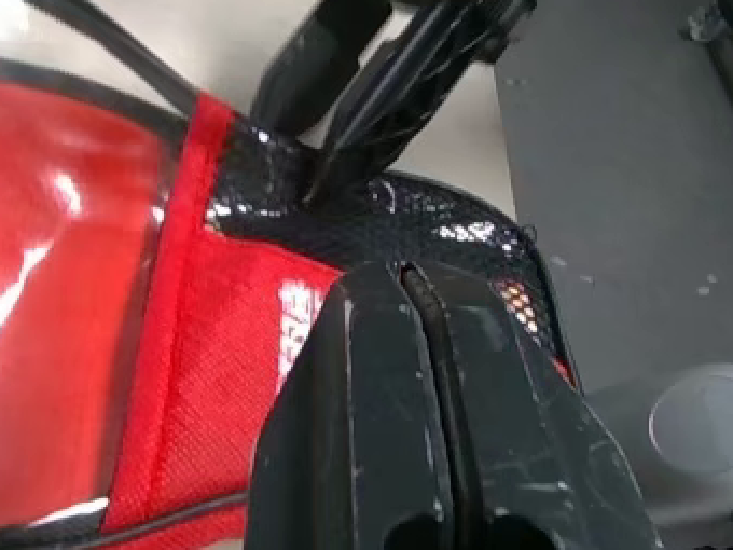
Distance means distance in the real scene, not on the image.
How distant is point (462,173) from point (678,527)?
Answer: 20.2 cm.
farther from camera: point (708,510) or point (624,542)?
Answer: Point (708,510).
Tell me how far it is between point (268,156) and point (708,510).
Answer: 26.2 cm.
